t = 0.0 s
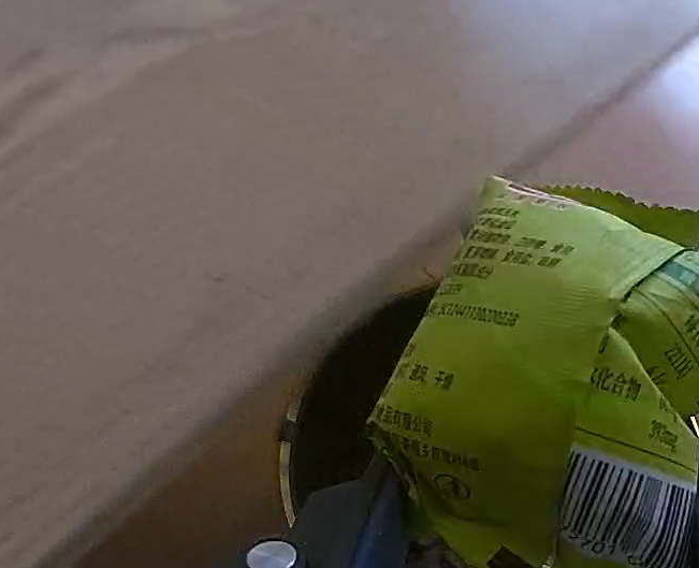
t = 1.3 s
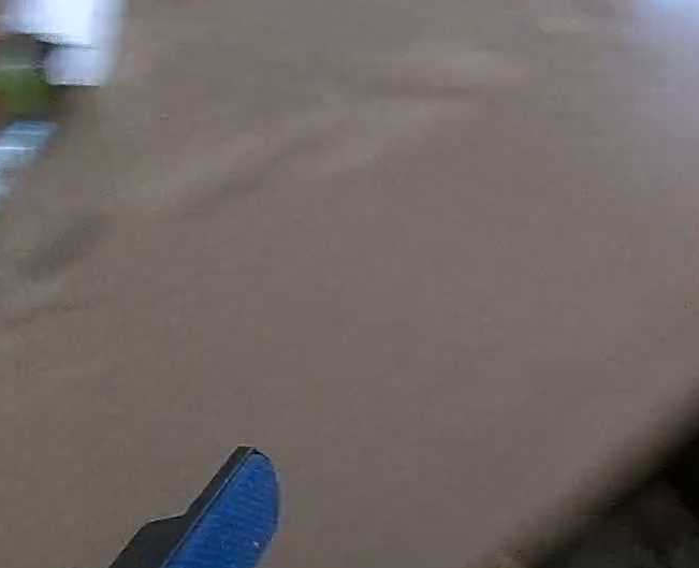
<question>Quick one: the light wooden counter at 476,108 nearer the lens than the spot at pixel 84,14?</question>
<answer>Yes.</answer>
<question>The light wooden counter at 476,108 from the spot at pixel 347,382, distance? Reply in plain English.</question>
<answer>I'd say 4.5 inches.</answer>
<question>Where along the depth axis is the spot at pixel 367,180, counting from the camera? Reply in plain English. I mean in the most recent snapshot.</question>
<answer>Estimated at 8.7 inches.</answer>
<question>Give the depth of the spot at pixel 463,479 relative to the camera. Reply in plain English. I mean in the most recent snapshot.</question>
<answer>It's roughly 6.3 inches from the lens.</answer>
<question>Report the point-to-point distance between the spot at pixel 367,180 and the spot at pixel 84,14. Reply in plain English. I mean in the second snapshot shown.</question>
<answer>approx 6.7 inches</answer>
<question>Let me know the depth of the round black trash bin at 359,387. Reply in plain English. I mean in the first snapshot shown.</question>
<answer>The round black trash bin at 359,387 sits about 16.6 inches away.</answer>
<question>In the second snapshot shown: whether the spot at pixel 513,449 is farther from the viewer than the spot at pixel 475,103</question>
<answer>No.</answer>
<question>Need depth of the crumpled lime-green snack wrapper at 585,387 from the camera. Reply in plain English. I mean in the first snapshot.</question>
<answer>The depth is 3.5 inches.</answer>
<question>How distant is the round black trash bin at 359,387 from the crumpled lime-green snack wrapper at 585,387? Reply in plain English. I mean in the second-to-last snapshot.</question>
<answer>Somewhere around 13.3 inches.</answer>
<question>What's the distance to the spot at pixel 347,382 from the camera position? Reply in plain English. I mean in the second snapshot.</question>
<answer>Roughly 7.2 inches.</answer>
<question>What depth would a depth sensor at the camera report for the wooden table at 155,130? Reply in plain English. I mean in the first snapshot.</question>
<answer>It's roughly 8.7 inches from the lens.</answer>
